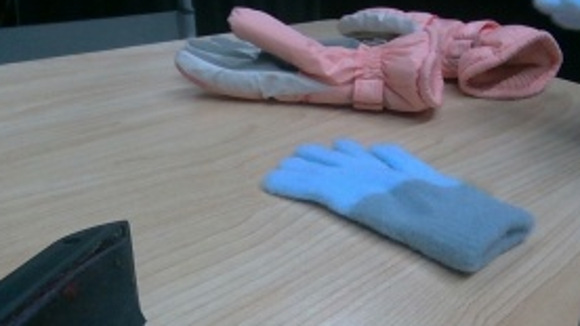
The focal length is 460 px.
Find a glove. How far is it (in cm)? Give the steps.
Position in the image: (375, 186)
Opposite edges: (295, 153), (515, 244)
Span in the image = √((515 - 295)² + (244 - 153)²) = 238 px
Real span ≈ 13.2 cm
Distance from the camera = focal length · real span / span in the image = 460 · 13.2 / 238 = 25.5 cm
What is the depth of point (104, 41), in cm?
139.7
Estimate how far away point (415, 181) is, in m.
0.241
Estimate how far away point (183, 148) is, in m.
0.290
